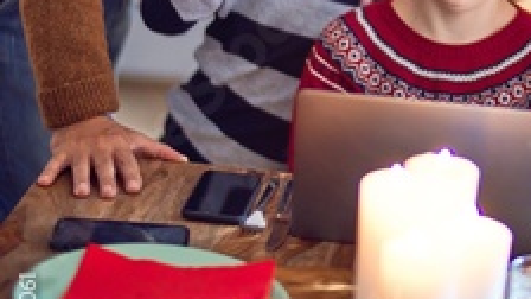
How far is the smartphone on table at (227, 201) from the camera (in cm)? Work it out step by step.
Endpoints: (187, 199), (256, 199)
Actual size ≈ 8.1 cm
Size in the image = 256 − 187 = 69 px
Focal length ≈ 1460 px
Distance = focal length × actual size ÷ size in the image = 1460 × 8.1 ÷ 69 = 171.4 cm
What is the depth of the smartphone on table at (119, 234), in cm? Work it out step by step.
Endpoints: (50, 236), (188, 229)
Actual size ≈ 14.5 cm
Size in the image = √((188 − 50)² + (236 − 229)²) = 138 px
Distance = focal length × actual size ÷ size in the image = 1460 × 14.5 ÷ 138 = 153.4 cm
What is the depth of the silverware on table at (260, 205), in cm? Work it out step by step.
Endpoints: (275, 178), (250, 232)
Actual size ≈ 6.8 cm
Size in the image = √((275 − 250)² + (232 − 178)²) = 60 px
Distance = focal length × actual size ÷ size in the image = 1460 × 6.8 ÷ 60 = 165.5 cm
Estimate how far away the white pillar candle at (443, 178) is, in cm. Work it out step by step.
Endpoints: (407, 159), (476, 212)
Actual size ≈ 8.2 cm
Size in the image = √((476 − 407)² + (212 − 159)²) = 87 px
Distance = focal length × actual size ÷ size in the image = 1460 × 8.2 ÷ 87 = 137.6 cm
